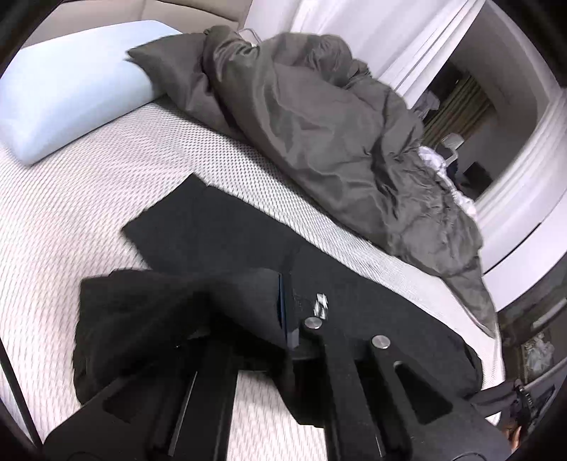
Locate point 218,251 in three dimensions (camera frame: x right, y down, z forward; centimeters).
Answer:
(-7.7, 3.3, 27.3)

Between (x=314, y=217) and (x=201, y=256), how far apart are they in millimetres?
264

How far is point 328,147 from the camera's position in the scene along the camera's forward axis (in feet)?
1.427

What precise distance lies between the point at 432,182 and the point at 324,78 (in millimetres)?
480

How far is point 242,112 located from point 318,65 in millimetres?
303

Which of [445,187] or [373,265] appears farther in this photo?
[445,187]

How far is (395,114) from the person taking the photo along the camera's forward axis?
539 millimetres

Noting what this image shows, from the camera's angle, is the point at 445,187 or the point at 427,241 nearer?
the point at 427,241

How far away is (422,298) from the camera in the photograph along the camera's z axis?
0.470 meters

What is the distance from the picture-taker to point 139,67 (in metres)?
0.307

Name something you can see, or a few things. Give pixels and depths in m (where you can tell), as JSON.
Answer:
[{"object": "white textured mattress", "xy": [89, 213]}, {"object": "pale blue pillow", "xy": [71, 92]}, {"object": "pants", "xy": [160, 312]}, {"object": "crumpled dark grey duvet", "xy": [337, 142], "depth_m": 0.442}]

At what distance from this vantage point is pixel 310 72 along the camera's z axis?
458 mm

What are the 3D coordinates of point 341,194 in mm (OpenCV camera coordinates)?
(130, -65, 443)

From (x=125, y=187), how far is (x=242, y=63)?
13.98 inches

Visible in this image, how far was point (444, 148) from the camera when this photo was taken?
2.163 m

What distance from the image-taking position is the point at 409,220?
488 millimetres

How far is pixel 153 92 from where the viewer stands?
380mm

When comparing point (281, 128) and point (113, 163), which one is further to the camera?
point (281, 128)
